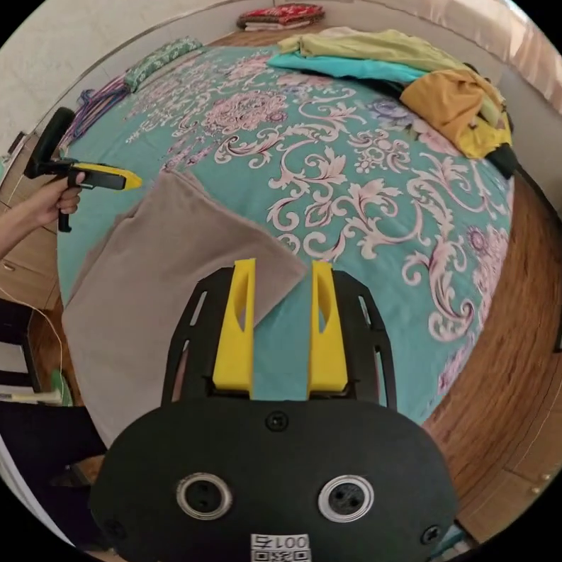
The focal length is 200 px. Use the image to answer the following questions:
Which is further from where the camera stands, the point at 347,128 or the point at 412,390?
the point at 347,128

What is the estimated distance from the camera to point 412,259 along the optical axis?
8.73 inches

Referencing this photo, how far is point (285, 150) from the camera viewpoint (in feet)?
0.978

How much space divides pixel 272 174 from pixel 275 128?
129 millimetres

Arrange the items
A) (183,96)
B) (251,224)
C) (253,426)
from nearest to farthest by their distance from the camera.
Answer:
(253,426) → (251,224) → (183,96)

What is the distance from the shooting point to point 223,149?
12.62 inches

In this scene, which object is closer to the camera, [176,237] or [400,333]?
[400,333]

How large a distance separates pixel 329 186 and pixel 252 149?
162 mm

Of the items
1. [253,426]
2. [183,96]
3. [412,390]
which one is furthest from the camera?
[183,96]

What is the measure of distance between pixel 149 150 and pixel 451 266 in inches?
26.05

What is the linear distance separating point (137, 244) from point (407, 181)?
18.03 inches

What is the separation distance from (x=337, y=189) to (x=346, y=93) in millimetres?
334

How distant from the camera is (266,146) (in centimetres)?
30.7

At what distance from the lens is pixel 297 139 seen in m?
0.302

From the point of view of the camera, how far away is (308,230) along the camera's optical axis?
25.9cm

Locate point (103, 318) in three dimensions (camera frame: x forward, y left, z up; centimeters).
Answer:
(25.3, 29.7, -6.9)

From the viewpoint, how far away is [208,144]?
33.3cm

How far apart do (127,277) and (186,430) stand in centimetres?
32.0

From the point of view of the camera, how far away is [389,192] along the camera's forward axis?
0.253m

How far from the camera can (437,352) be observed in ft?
0.617

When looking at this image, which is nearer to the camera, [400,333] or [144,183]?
[400,333]

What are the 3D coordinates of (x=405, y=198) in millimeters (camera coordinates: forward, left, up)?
(246, -186, 118)

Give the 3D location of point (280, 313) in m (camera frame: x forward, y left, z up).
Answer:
(0.230, 0.001, -0.038)
